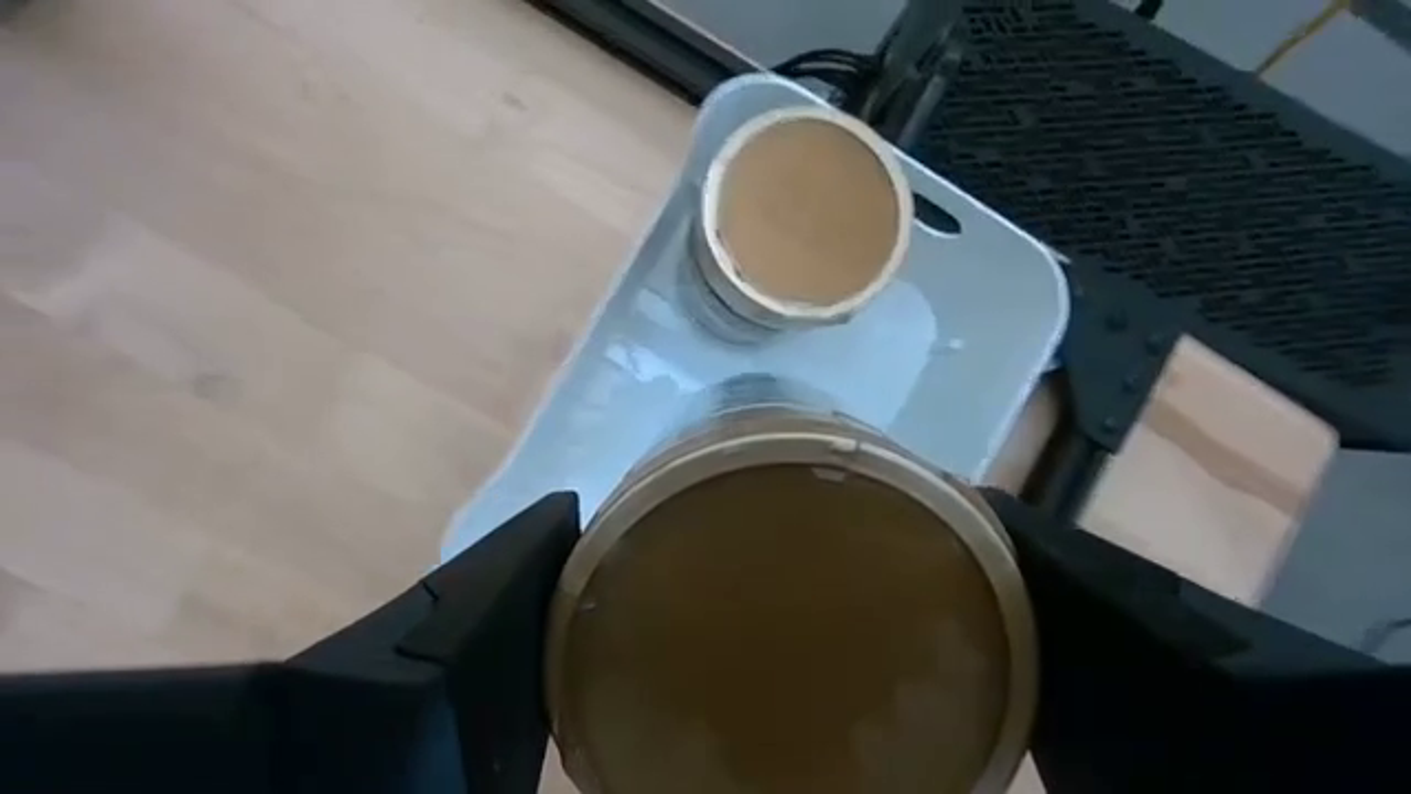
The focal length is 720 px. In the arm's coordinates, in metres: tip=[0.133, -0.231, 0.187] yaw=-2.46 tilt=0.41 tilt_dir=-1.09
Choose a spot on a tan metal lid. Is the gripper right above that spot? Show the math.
Tan metal lid: at (790, 636)
Going straight down, the gripper lands at: (778, 522)
Error right in the image ≈ -0.004 m
Error up in the image ≈ -0.008 m
Image right, in the arm's axes = (cos(yaw), sin(yaw)) = (cos(-2.46), sin(-2.46)) = (-0.777, -0.630)
Image up, in the arm's axes = (-sin(yaw), cos(yaw)) = (0.630, -0.777)
Move = error right × image right + error up × image up = -0.004 × (-0.777, -0.630) + (-0.008) × (0.630, -0.777) = (-0.002, 0.009) m
New position = tip + move = (0.133, -0.231) + (-0.002, 0.009) = (0.131, -0.222) m
Distance to move = √((-0.002)² + 0.009²) = 0.009 m
Lined up (within 0.02 m)? 0.009 < 0.02, so yes
